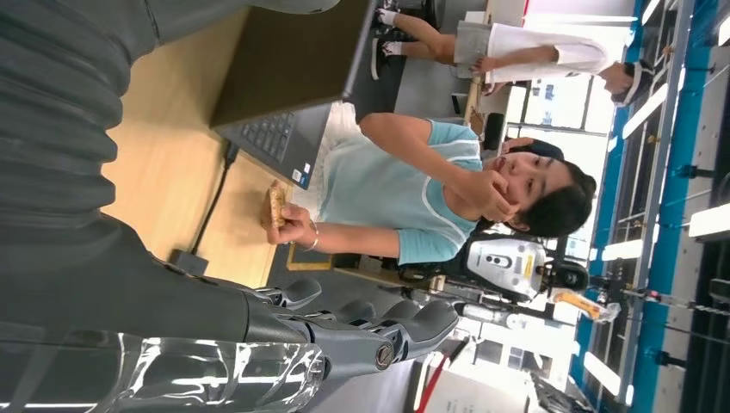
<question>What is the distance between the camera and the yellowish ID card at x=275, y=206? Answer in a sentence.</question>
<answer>From the lens, the yellowish ID card at x=275, y=206 is about 0.58 metres away.</answer>
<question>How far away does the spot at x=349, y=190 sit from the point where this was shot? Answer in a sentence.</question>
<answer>The spot at x=349, y=190 has a depth from the camera of 1.03 metres.</answer>
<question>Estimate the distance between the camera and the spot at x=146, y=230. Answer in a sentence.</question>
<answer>Measured from the camera, the spot at x=146, y=230 is 0.39 metres away.</answer>
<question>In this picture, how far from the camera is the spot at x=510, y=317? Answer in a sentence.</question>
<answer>From where the picture was taken, the spot at x=510, y=317 is about 1.95 metres away.</answer>
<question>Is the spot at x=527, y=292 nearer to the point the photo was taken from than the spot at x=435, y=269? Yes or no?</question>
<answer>yes</answer>
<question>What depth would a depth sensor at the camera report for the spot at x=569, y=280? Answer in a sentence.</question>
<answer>The spot at x=569, y=280 sits 1.93 metres from the camera.</answer>
